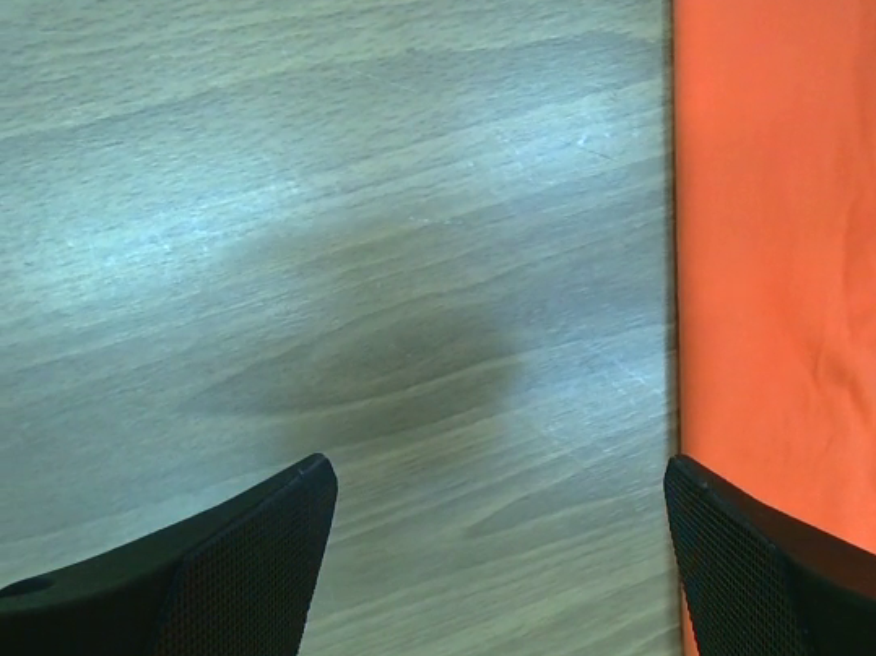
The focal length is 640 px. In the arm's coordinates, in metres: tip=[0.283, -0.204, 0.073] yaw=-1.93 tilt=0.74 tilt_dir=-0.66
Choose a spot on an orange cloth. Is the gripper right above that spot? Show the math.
Orange cloth: pixel (860, 125)
Where the gripper would land: (456, 416)
Error right in the image ≈ 0.140 m
Error up in the image ≈ 0.095 m
Image right, in the arm's axes = (cos(yaw), sin(yaw)) = (cos(-1.93), sin(-1.93)) = (-0.352, -0.936)
Image up, in the arm's axes = (-sin(yaw), cos(yaw)) = (0.936, -0.352)
Move = error right * image right + error up * image up = 0.140 * (-0.352, -0.936) + 0.095 * (0.936, -0.352) = (0.040, -0.164) m
Goal = tip + move = (0.283, -0.204) + (0.040, -0.164) = (0.323, -0.368) m
Length of the move = sqrt(0.040^2 + (-0.164)^2) = 0.169 m
Lined up (within 0.02 m)? 0.169 >= 0.02, so no
